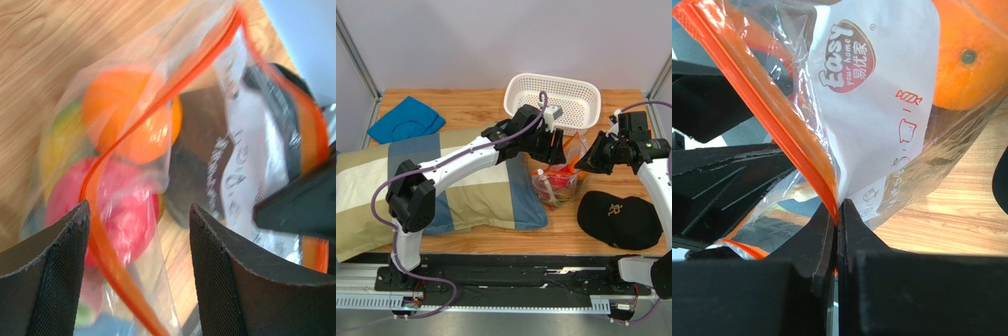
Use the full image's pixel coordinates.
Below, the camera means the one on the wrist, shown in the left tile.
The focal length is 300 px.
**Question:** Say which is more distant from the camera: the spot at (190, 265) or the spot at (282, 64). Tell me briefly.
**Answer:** The spot at (282, 64) is the farther one.

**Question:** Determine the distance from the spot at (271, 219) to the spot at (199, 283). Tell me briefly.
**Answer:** Approximately 4.8 centimetres.

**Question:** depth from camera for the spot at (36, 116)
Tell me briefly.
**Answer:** Maybe 28.0 centimetres.

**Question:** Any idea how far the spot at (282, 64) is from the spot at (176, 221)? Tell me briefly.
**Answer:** 30.9 centimetres or so.

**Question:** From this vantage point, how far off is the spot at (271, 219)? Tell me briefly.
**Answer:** The camera is 14.7 centimetres from the spot at (271, 219).

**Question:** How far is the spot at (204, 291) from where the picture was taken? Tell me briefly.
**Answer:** The spot at (204, 291) sits about 11.4 centimetres away.

